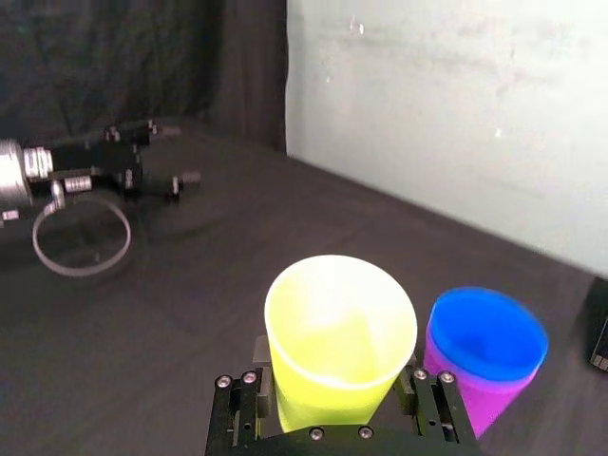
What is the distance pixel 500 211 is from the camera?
2.328 ft

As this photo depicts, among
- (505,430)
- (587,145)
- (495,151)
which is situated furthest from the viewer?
(495,151)

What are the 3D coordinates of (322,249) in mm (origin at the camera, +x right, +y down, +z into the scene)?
(17, 18, 438)

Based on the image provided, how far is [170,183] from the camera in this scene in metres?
0.36

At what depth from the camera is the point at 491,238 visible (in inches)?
18.01

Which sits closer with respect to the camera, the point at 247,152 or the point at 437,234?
the point at 437,234

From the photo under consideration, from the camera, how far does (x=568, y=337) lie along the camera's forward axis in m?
0.33

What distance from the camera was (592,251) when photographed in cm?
62.7

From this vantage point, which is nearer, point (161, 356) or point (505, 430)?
point (505, 430)

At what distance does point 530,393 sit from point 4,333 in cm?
43.9

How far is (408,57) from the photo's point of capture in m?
0.71

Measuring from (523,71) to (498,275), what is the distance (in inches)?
15.17

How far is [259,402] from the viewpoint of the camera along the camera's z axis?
14.7 centimetres

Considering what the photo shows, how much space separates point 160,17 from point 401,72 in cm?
47.9

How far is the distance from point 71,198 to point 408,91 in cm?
62.7

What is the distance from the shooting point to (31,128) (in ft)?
2.26

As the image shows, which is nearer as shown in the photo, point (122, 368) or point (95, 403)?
point (95, 403)

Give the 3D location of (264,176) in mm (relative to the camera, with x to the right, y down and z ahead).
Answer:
(-69, -92, 595)

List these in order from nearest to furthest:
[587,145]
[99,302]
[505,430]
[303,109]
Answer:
1. [505,430]
2. [99,302]
3. [587,145]
4. [303,109]

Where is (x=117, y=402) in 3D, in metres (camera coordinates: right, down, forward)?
(-0.140, 0.124, 0.273)

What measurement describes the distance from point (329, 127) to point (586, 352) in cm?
72.4

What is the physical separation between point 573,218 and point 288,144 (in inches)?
27.11

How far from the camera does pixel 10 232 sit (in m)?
0.45
